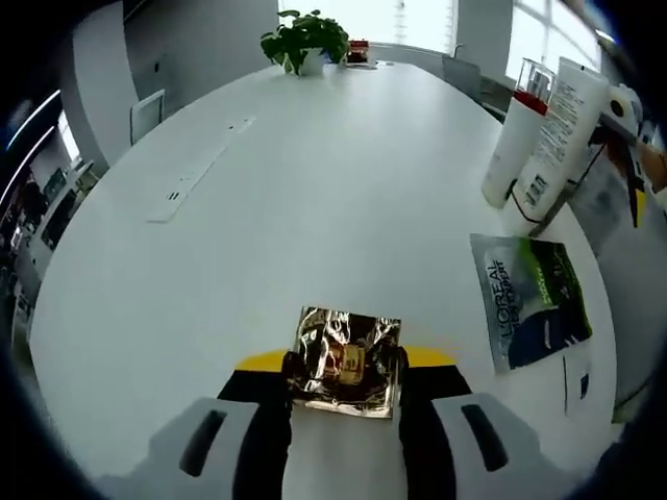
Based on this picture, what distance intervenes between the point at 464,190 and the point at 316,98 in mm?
395

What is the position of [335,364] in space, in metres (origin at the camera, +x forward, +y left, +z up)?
(0.106, 0.002, -0.061)

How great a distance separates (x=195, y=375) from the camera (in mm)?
105

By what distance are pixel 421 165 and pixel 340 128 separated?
0.139 m

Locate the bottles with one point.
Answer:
[543, 129]

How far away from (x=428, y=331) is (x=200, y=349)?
0.152 meters

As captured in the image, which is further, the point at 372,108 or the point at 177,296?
the point at 372,108

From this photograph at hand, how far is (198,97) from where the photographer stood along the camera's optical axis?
69.54 inches

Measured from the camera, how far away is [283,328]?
12.9 centimetres

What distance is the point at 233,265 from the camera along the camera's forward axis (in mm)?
157

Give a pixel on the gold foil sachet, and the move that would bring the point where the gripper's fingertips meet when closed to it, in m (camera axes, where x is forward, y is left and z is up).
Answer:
(345,361), offset (-0.018, -0.006, -0.010)

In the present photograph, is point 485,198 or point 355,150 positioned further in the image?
point 355,150

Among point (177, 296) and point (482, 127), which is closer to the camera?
point (177, 296)

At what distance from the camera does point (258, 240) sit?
171 mm

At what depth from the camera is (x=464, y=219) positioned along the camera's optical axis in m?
0.180

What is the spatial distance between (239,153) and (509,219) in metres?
0.336

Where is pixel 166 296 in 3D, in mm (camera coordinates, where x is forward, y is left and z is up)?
(139, 144, -39)

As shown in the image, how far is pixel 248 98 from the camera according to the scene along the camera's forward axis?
1.599 ft

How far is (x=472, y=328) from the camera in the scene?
0.122m
